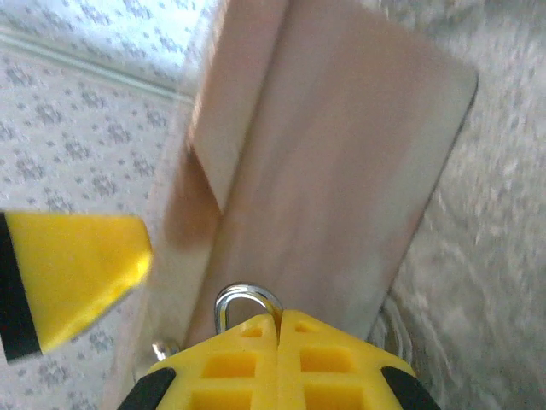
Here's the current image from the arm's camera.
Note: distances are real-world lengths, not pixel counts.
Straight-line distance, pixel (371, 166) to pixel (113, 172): 68.1 centimetres.
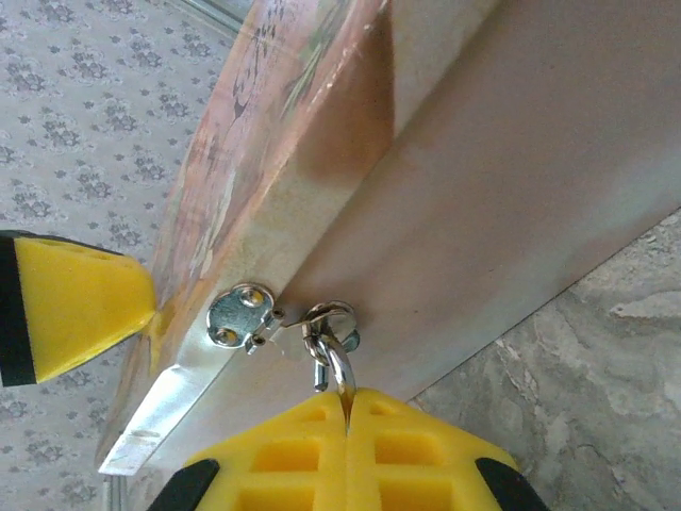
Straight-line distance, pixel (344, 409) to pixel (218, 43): 79.8 centimetres.
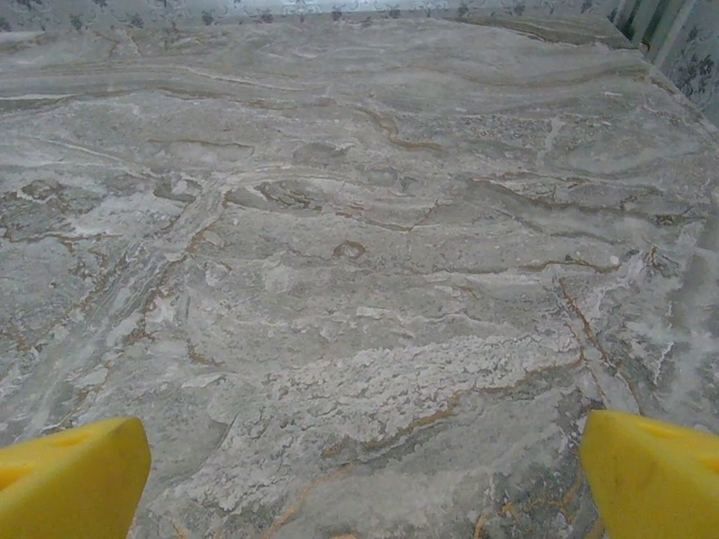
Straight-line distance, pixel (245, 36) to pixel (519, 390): 34.3 centimetres.
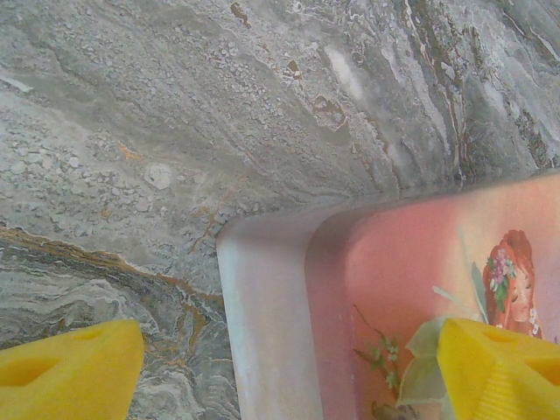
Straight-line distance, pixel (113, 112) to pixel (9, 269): 6.4 centimetres.
